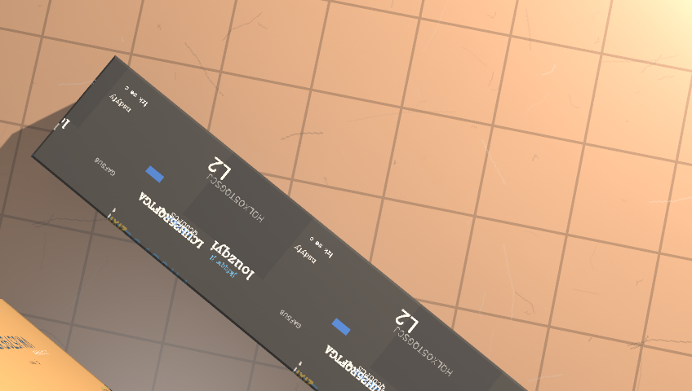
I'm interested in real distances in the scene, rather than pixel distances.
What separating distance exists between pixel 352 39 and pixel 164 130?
0.081 metres

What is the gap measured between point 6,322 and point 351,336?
0.375ft

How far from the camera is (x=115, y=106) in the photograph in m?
0.515

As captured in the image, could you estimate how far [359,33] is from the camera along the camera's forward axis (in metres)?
0.552

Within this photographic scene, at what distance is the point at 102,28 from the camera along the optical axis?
555 millimetres

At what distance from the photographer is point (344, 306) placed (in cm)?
50.7

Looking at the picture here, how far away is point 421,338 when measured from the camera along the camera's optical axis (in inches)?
19.89

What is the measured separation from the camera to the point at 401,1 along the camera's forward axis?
55.3 cm

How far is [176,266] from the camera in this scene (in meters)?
0.510

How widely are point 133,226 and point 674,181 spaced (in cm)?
19.0

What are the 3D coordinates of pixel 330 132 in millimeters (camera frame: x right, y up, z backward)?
(-6, 23, -549)

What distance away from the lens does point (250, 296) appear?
1.667 ft

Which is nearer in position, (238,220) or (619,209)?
(238,220)

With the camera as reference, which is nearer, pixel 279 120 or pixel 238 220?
pixel 238 220

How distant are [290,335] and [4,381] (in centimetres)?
11.3

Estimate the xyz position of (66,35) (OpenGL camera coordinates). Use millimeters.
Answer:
(-101, 58, -555)

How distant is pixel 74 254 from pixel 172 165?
61mm

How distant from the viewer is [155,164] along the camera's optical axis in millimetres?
513

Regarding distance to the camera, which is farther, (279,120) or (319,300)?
(279,120)

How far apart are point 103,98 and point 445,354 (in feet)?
0.467

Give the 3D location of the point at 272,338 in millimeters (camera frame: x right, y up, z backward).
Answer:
(-24, -47, -507)
